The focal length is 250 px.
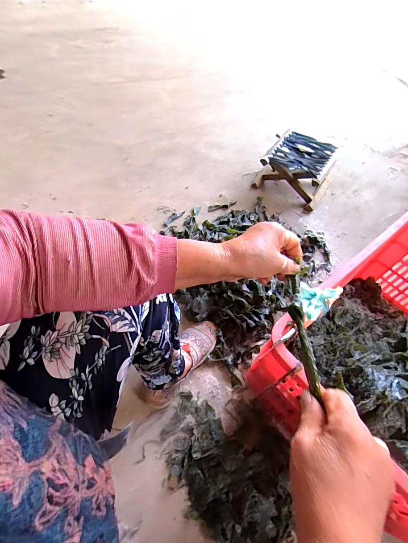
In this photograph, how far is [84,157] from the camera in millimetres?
1153

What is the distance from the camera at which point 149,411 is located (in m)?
0.58

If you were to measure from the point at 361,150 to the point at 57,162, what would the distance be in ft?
4.67

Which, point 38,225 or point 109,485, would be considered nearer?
point 38,225

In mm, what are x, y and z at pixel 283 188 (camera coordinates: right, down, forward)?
(323, -336, 1032)

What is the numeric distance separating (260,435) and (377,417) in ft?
0.78

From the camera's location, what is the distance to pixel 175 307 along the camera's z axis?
23.09 inches

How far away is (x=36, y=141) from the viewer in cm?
117.2

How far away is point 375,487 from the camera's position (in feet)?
0.55

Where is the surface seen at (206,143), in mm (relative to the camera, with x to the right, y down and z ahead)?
(11, -600, 1190)

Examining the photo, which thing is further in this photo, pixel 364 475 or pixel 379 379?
pixel 379 379

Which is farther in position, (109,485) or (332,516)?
(109,485)

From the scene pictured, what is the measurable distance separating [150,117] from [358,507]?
1.45 meters

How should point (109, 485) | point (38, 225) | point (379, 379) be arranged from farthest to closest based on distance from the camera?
point (379, 379)
point (109, 485)
point (38, 225)

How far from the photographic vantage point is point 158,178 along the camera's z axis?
1.02m

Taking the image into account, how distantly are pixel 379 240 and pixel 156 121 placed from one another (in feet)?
3.89

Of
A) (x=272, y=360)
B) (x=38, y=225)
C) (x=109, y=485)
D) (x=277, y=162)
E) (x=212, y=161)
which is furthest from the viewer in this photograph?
(x=212, y=161)

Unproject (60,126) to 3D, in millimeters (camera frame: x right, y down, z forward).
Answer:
(-684, -693, 1214)

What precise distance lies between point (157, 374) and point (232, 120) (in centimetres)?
126.4

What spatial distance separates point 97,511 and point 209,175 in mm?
1065

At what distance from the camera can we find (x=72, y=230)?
9.01 inches

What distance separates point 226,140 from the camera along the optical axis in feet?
4.02

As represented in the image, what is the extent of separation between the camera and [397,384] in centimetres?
40.0
